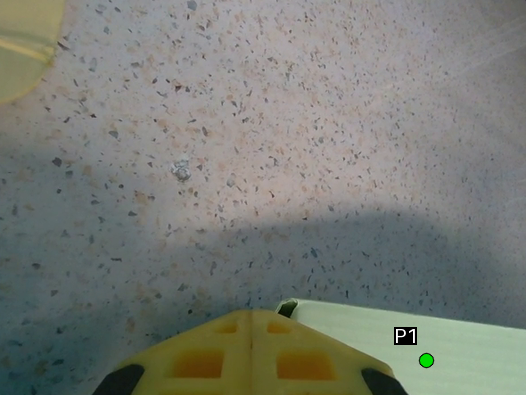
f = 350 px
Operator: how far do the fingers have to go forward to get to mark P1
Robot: roughly 0.022 m
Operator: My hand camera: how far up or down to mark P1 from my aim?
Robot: down by 0.038 m
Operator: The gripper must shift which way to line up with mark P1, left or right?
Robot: right
